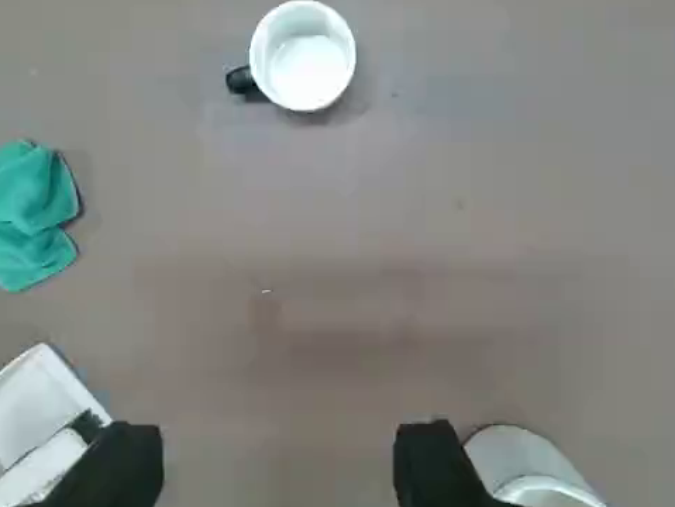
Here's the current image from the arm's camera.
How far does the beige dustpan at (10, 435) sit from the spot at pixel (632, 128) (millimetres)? 776
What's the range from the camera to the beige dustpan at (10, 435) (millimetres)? 618
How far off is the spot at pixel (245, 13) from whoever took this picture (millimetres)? 562
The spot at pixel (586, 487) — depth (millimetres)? 556
